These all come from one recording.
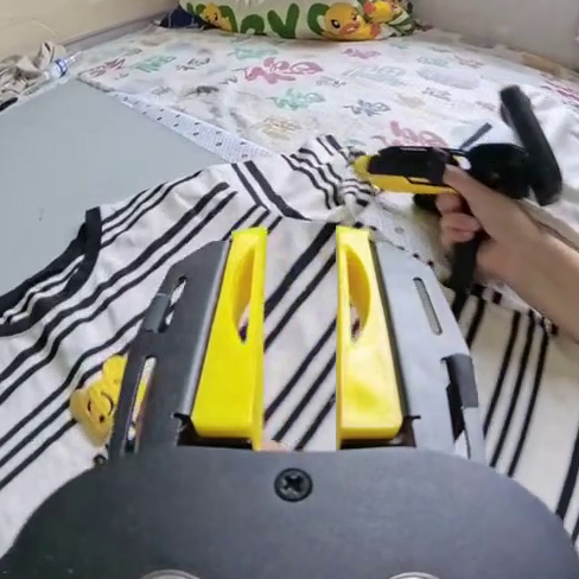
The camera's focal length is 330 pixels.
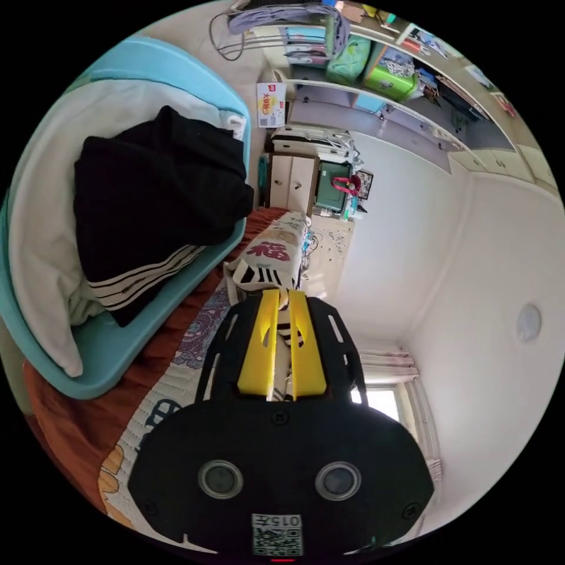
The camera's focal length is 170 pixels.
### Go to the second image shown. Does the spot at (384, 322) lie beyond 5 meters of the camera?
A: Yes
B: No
B

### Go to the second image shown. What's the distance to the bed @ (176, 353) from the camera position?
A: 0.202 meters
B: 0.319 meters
A

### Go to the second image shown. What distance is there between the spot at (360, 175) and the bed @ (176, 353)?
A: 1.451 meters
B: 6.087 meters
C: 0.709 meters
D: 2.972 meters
D

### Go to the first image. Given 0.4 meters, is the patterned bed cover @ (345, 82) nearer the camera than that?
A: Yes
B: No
B

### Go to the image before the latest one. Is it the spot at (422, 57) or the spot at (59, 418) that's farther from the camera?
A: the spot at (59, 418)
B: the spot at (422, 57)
B

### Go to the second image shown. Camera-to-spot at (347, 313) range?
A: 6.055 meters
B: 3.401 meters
B

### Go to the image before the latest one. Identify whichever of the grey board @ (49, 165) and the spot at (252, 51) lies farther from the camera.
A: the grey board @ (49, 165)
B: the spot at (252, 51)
B

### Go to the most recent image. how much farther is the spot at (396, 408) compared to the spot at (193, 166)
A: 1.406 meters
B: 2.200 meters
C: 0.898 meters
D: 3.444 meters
B

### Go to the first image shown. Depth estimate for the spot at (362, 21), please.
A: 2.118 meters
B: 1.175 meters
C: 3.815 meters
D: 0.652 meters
B

